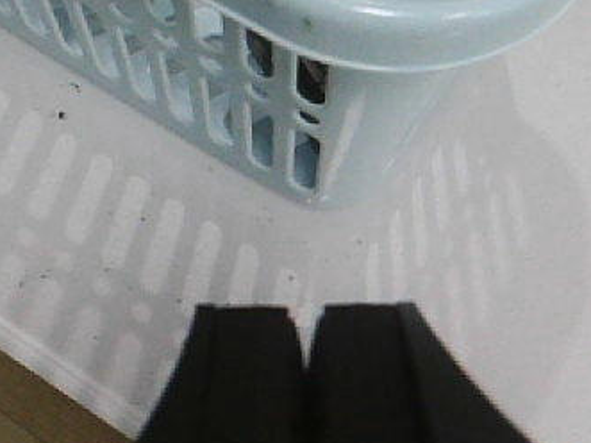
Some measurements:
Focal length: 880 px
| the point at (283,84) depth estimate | 28.0cm |
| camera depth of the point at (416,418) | 9.2cm |
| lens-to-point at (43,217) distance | 37.1cm |
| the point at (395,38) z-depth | 20.1cm |
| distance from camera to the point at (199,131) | 36.6cm |
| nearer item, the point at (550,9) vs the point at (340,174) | The point at (550,9) |
